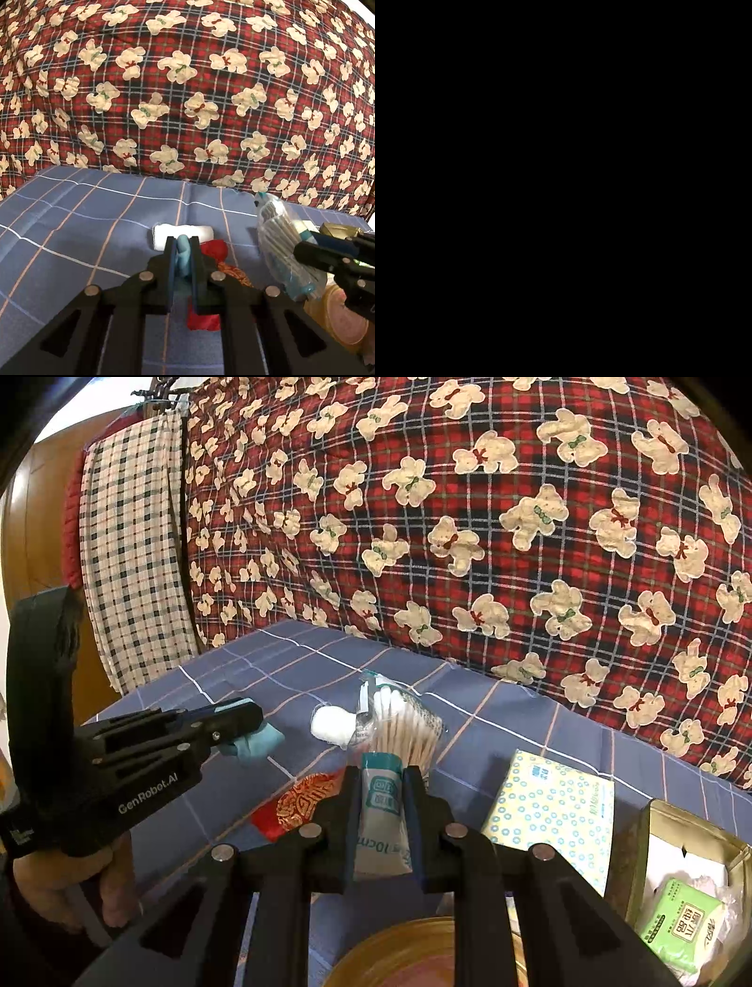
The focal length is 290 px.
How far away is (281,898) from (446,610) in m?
0.370

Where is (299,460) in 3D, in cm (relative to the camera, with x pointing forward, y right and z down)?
(34.2, -13.4, -39.8)

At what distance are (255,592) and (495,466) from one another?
0.612 meters

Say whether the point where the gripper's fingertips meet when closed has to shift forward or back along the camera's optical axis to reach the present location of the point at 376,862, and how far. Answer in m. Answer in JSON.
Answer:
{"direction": "back", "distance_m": 0.029}

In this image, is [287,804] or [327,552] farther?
[327,552]

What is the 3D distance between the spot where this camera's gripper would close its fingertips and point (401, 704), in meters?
0.038

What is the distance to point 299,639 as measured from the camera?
1.626 ft

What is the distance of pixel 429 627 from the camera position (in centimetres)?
39.7

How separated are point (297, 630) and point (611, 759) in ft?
1.826

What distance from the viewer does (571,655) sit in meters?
0.293

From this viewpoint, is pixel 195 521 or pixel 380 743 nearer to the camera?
pixel 380 743

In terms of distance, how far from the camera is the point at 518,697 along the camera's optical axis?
0.339 metres

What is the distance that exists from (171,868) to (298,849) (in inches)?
7.47

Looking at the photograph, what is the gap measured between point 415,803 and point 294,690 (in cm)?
29.6

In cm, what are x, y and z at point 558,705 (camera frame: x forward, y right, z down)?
(32.5, 23.3, 0.7)

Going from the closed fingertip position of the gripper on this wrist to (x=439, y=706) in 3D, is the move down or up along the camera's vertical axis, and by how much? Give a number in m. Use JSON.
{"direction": "up", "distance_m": 0.029}

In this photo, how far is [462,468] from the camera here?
0.781 feet

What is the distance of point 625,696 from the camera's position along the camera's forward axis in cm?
27.0

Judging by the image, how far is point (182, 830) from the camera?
18.5 cm

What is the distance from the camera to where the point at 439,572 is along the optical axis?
1.106 feet

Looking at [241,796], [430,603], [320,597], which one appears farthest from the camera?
[320,597]

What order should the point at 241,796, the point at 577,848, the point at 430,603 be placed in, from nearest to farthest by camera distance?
the point at 577,848 → the point at 241,796 → the point at 430,603

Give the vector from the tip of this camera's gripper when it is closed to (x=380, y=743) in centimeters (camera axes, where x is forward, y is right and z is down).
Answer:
(0.1, -0.1, -1.7)

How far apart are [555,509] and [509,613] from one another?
14.4 cm

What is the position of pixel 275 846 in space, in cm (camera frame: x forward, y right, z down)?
(7.1, -3.0, 4.2)

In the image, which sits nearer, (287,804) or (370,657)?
(287,804)

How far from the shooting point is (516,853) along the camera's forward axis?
6.9cm
